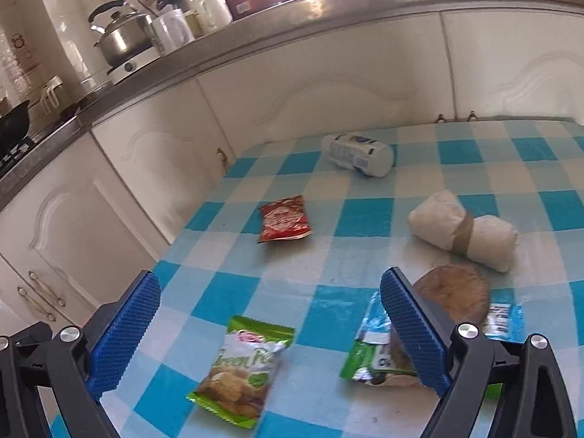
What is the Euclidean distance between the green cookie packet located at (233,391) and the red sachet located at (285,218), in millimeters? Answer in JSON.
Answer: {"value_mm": 179}
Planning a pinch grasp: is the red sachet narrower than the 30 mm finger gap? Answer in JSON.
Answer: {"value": false}
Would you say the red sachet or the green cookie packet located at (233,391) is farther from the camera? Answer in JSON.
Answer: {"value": "red sachet"}
